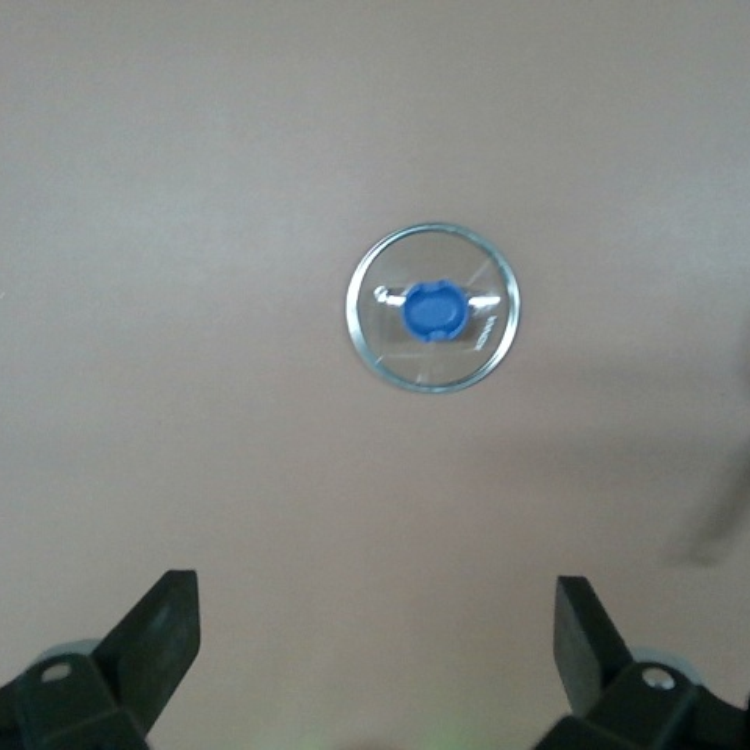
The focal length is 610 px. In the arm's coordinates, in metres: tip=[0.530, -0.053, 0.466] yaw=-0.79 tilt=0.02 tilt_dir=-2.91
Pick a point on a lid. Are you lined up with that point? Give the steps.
Lid: at (433, 292)
Where the gripper would land: (411, 393)
Gap right in the image ≈ 0.024 m
Gap up in the image ≈ 0.101 m
Image right, in the arm's axes = (cos(yaw), sin(yaw)) = (cos(-0.79), sin(-0.79)) = (0.704, -0.710)
Image up, in the arm's axes = (-sin(yaw), cos(yaw)) = (0.710, 0.704)
Move = gap right × image right + gap up × image up = 0.024 × (0.704, -0.710) + 0.101 × (0.710, 0.704) = (0.089, 0.054) m
Goal = tip + move = (0.530, -0.053) + (0.089, 0.054) = (0.619, 0.001) m
Distance to move = √(0.089² + 0.054²) = 0.104 m
Lined up (within 0.02 m)? 0.104 ≥ 0.02, so no
